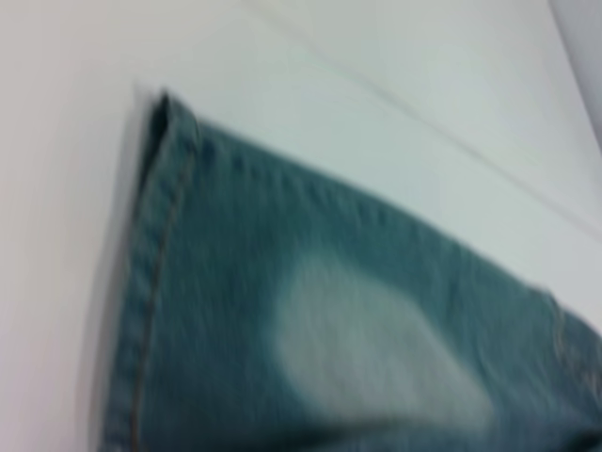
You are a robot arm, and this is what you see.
please estimate depth for the spot at pixel (359,100)
Give it in cm.
Answer:
41 cm.
please estimate depth for the spot at pixel (293,179)
Give it in cm.
Answer:
32 cm.
please estimate depth for the spot at pixel (486,386)
Give it in cm.
Answer:
38 cm.
